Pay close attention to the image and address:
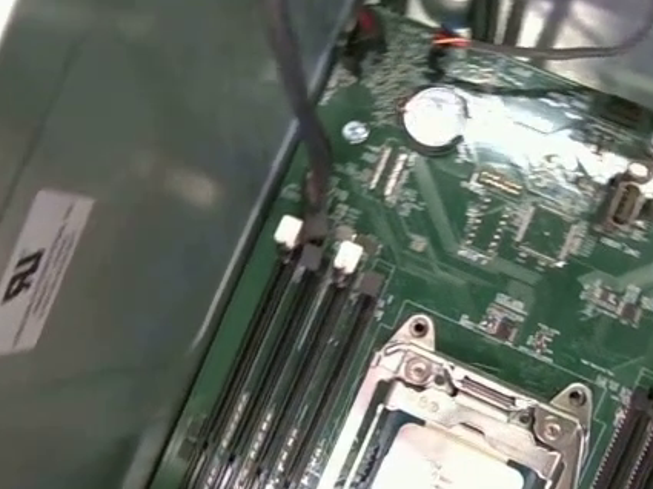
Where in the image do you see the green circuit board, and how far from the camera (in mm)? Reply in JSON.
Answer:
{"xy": [555, 232], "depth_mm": 197}

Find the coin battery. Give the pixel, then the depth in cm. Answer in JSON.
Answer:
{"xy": [430, 114], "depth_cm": 20.0}

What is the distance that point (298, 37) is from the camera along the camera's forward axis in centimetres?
17.9

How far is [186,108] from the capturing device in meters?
0.133

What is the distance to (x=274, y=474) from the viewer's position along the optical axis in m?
0.202

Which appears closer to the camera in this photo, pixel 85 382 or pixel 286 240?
pixel 85 382

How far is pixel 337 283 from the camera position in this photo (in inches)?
7.89

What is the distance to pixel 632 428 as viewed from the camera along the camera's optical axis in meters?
0.184

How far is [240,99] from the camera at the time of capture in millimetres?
158

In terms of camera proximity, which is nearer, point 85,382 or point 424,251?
point 85,382

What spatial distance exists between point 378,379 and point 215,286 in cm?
6.1

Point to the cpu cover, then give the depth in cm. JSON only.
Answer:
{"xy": [474, 394], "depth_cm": 19.1}

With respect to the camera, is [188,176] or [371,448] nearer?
[188,176]

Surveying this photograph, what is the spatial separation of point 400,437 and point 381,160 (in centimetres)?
9.1

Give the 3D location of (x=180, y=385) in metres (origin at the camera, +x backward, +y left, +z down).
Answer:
(-0.205, 0.048, 0.047)

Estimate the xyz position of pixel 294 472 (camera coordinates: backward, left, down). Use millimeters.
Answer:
(-201, 11, 76)

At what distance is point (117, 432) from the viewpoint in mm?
174

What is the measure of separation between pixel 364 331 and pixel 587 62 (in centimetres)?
12.3

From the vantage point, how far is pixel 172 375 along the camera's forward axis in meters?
0.197

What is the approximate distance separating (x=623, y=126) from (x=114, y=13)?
164mm
